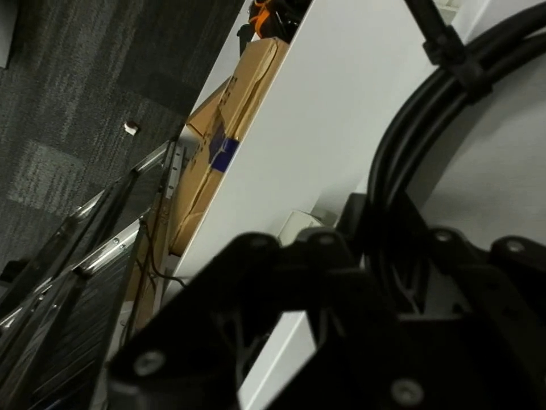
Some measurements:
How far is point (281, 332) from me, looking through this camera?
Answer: I'd estimate 7.6 in.
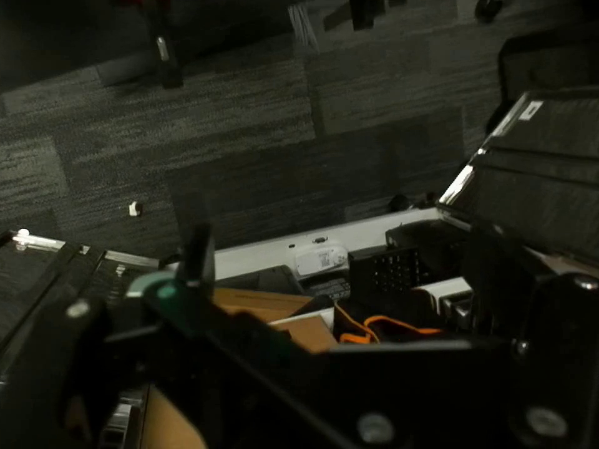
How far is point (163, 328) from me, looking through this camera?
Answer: I'd estimate 4.1 in.
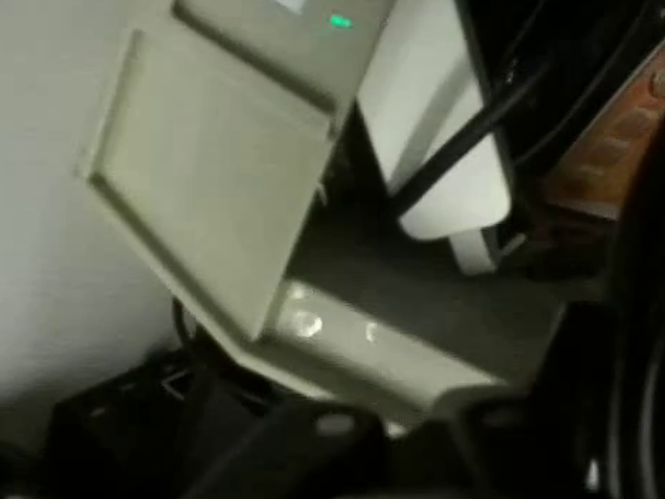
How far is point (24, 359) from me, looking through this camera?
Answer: I'd estimate 11.6 in.
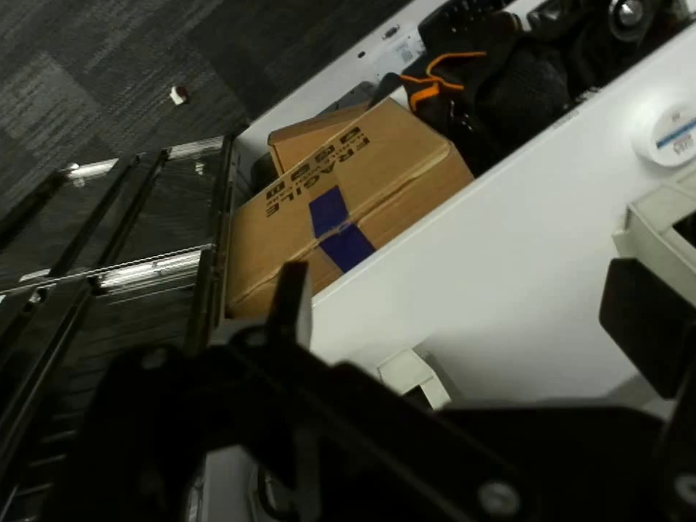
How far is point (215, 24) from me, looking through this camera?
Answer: I'd estimate 57.3 in.
